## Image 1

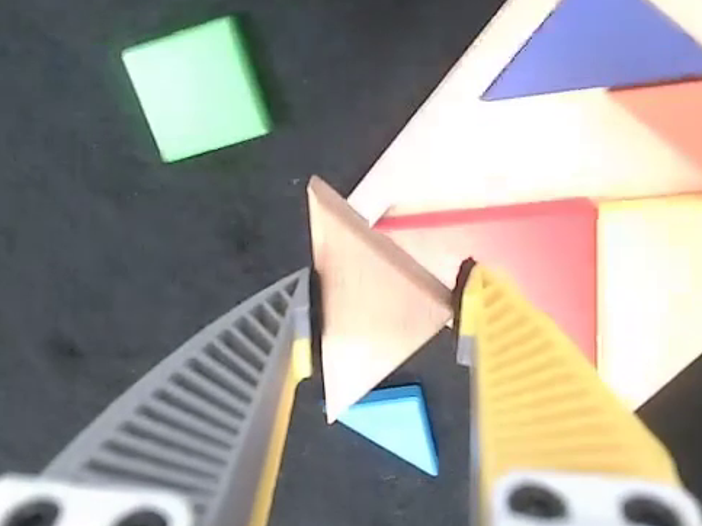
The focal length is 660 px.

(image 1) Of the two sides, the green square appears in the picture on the left.
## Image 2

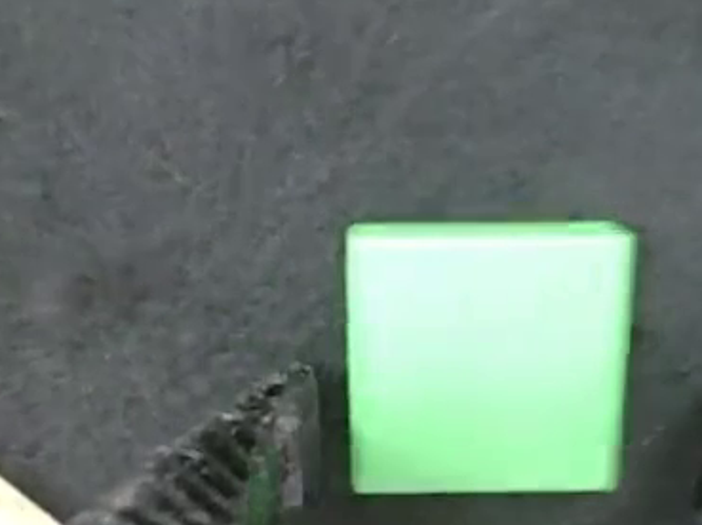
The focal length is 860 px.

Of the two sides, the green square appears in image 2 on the right.
